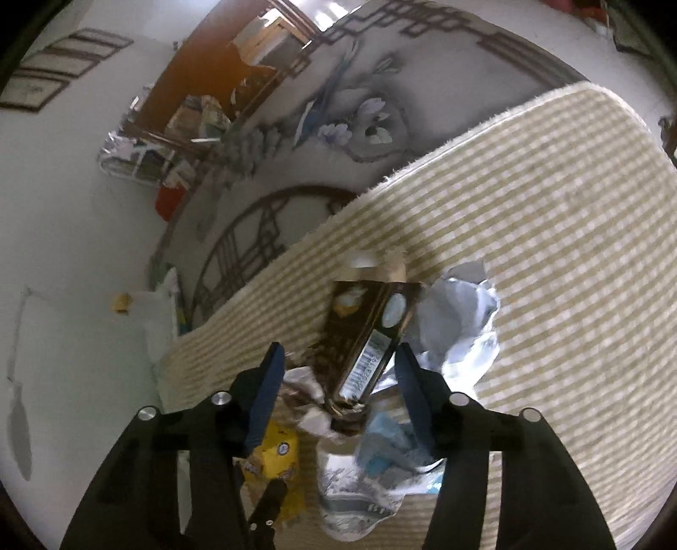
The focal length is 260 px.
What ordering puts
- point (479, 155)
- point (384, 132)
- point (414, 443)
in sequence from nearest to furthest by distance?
point (414, 443) → point (479, 155) → point (384, 132)

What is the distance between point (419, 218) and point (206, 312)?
32.8cm

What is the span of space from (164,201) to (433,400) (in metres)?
1.005

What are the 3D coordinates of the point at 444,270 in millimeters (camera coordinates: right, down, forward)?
(71, -9, 165)

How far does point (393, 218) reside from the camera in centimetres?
19.1

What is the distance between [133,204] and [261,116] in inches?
27.44

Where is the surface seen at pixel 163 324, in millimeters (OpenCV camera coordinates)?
(-321, 72, 393)

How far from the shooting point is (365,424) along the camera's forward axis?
14.5 cm

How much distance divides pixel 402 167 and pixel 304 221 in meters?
0.108

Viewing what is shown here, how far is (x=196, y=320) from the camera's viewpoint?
37.6 cm

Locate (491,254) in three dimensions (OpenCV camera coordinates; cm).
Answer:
(9.8, -2.0, 14.7)

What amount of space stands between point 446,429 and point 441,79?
0.268 meters

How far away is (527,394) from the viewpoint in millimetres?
121

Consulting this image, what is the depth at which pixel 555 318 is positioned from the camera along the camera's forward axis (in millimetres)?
117

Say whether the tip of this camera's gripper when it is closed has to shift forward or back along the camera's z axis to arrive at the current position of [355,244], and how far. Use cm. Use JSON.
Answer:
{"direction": "forward", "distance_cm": 7.9}

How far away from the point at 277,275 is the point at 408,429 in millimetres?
189

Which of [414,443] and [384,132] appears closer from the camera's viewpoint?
[414,443]

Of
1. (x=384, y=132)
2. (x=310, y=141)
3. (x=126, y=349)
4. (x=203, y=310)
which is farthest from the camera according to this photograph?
(x=126, y=349)

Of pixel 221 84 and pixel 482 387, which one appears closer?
pixel 482 387

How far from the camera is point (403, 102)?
0.641ft

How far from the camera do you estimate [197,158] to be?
479 millimetres

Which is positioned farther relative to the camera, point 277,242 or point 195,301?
point 195,301

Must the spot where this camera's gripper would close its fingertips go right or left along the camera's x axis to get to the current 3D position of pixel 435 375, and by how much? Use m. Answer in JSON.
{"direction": "right", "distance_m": 0.035}

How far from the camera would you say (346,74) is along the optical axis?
0.799ft

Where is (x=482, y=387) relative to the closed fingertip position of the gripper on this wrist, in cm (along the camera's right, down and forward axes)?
(9.2, 3.0, 1.1)

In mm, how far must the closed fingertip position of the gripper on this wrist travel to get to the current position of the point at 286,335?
127

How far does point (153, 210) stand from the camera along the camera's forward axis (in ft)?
2.442
